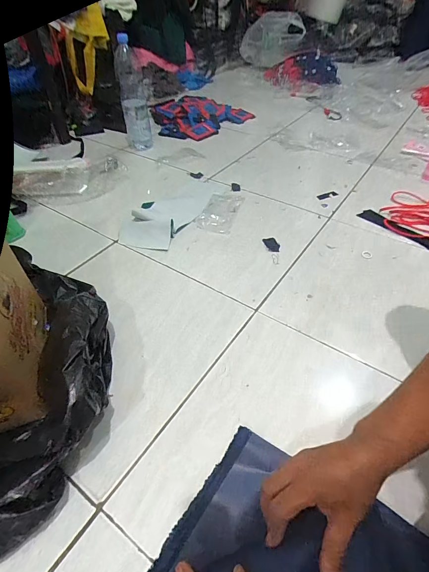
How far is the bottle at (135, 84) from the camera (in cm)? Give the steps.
Opposite edges: (121, 32), (144, 150)
True size ≈ 39.7 cm
Size in pixels = √((144 - 121)² + (150 - 32)²) = 120 px
Focal length ≈ 320 px
Distance = focal length × true size / size in pixels = 320 × 39.7 / 120 = 105.9 cm
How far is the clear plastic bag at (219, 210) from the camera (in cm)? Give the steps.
Opposite edges: (233, 192), (215, 233)
True size ≈ 12.0 cm
Size in pixels = √((233 - 215)² + (233 - 192)²) = 45 px
Distance = focal length × true size / size in pixels = 320 × 12.0 / 45 = 85.3 cm
